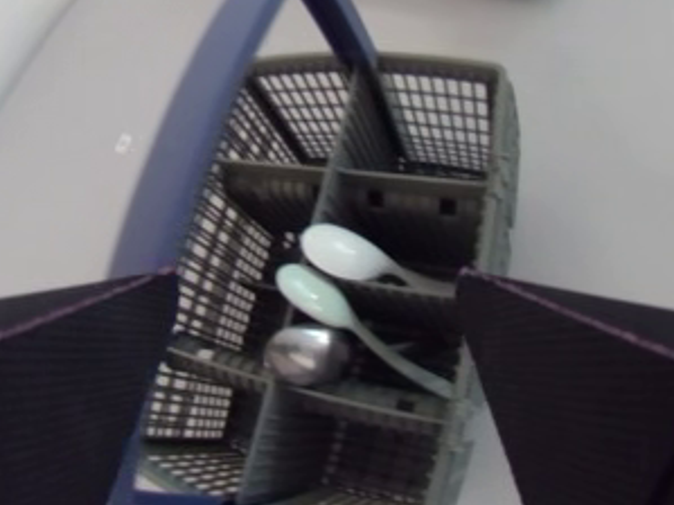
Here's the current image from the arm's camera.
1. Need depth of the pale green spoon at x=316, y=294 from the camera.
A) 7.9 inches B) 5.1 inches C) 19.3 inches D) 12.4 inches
A
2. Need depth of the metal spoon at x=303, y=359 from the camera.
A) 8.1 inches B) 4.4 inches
A
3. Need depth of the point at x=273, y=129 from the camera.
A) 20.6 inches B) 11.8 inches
B
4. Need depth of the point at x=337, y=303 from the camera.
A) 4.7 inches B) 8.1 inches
B
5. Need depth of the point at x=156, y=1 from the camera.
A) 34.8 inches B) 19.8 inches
B
